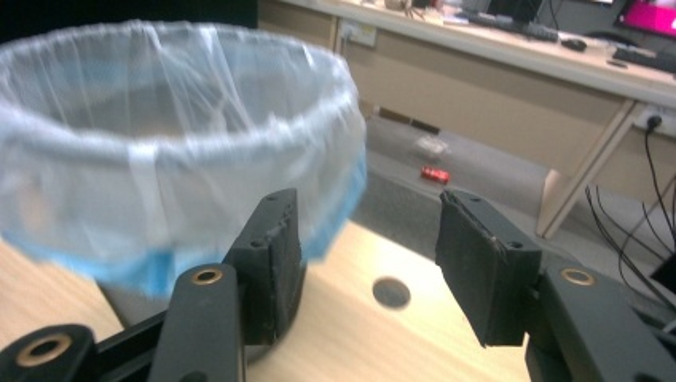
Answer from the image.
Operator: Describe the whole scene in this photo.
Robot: A dark two-fingered gripper is open above a light wooden surface, with a bin lined in translucent plastic on the left. Behind it, a long desk holds computer equipment, and a small red object lies on the grey floor beneath it. Dark cables hang down on the right.
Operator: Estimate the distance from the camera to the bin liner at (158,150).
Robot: 15.3 cm
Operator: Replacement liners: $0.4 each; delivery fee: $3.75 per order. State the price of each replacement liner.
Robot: Each replacement liner costs $0.4.
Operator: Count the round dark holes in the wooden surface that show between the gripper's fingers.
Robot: There is one round dark hole in the wooden surface.
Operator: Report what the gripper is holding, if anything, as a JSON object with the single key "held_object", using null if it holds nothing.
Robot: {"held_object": null}
